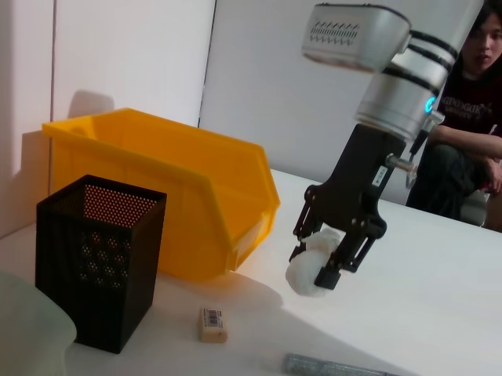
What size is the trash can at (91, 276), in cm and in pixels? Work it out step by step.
Actual size ~ 13.1 cm
Opposite edges: (83, 343), (104, 179)
Apparent size = sqrt((104 - 83)**2 + (343 - 179)**2) = 165 px
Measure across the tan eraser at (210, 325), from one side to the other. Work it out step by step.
Actual size ~ 2.2 cm
Opposite edges: (199, 325), (225, 325)
Apparent size = 225 - 199 = 26 px
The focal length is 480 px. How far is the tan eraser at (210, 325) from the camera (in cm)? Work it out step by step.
Depth = focal length * actual size / apparent size = 480 * 2.2 / 26 = 40.6 cm
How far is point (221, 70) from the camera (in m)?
0.87
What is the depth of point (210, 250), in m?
0.45
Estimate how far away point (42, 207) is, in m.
0.34
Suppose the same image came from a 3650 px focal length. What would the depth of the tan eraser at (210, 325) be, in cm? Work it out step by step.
Depth = focal length * actual size / apparent size = 3650 * 2.2 / 26 = 308.8 cm
